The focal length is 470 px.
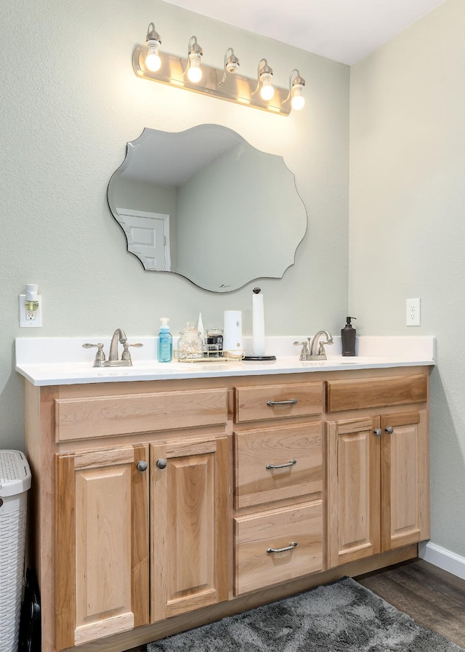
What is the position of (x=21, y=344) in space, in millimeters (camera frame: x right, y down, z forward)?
(-744, 67, 1674)

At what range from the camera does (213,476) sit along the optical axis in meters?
1.47

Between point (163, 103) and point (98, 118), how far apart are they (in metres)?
0.29

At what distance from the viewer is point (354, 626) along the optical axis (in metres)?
1.50

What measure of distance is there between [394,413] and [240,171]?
4.04 feet

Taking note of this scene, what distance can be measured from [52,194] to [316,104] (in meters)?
1.38

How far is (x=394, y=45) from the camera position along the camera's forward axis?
219cm

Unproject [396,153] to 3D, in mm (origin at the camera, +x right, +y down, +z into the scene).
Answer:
(750, -792, 2176)

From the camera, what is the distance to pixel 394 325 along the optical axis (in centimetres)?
218

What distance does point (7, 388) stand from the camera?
1.66 metres

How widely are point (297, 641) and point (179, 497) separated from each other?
1.85 ft

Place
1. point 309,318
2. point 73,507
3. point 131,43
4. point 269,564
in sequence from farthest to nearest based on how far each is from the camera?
point 309,318 → point 131,43 → point 269,564 → point 73,507

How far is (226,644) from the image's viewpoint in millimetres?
1413

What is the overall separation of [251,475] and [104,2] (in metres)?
1.85

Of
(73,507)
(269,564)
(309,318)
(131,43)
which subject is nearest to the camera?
(73,507)

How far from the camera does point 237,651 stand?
1380mm

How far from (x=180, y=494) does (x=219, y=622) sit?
48 cm

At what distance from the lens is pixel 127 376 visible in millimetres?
1332

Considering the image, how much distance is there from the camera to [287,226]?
2.25 metres

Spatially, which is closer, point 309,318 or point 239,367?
point 239,367

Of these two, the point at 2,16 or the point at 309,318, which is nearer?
the point at 2,16

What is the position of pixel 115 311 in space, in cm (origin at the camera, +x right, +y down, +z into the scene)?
(-46, -6, 186)

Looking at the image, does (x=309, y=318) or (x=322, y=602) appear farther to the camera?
(x=309, y=318)
